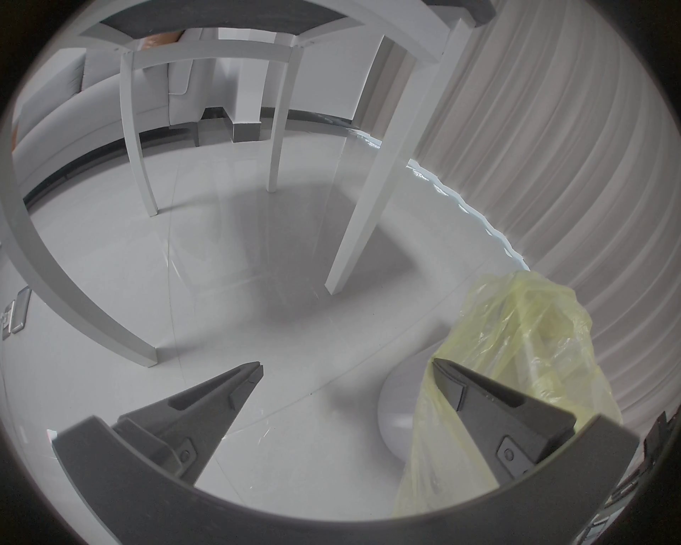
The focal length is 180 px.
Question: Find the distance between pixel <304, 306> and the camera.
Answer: 31.4cm

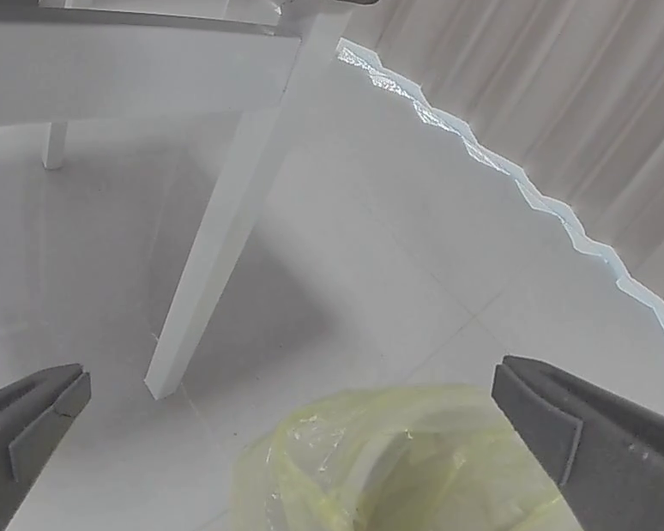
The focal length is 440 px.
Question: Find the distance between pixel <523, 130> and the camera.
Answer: 127.1cm

